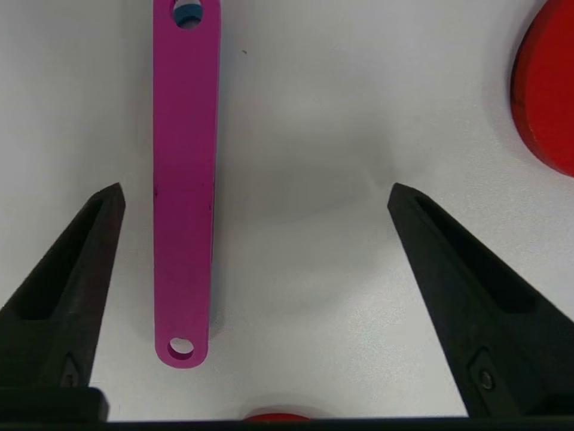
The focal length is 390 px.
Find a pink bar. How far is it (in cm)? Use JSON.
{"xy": [184, 180], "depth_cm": 12.2}
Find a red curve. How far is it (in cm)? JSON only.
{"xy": [562, 102], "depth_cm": 11.6}
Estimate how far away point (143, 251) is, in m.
0.149
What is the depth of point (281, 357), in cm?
15.6
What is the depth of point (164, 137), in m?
0.119
